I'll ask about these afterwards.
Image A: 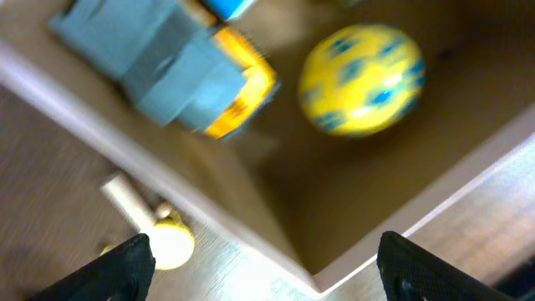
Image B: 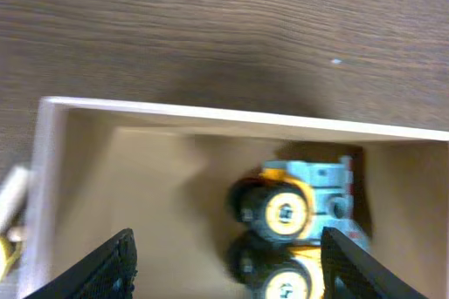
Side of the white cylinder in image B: left.
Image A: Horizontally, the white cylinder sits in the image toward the left.
